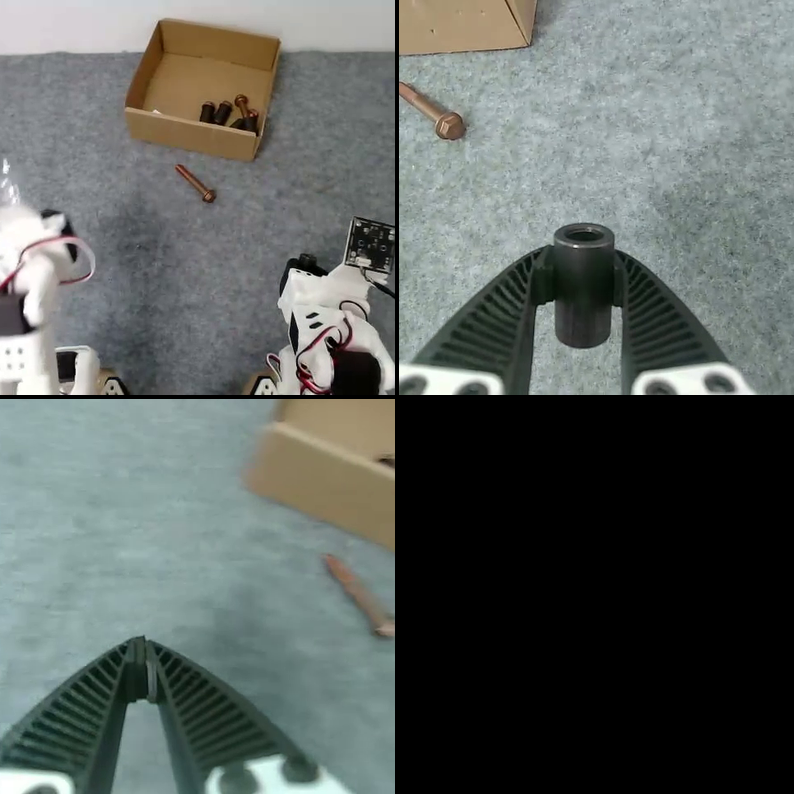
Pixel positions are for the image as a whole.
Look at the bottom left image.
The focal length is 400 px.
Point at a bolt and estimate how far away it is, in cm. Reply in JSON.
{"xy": [358, 596], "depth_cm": 30.0}
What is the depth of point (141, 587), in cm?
28.6
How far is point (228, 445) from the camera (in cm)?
35.3
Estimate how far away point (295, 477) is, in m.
0.304
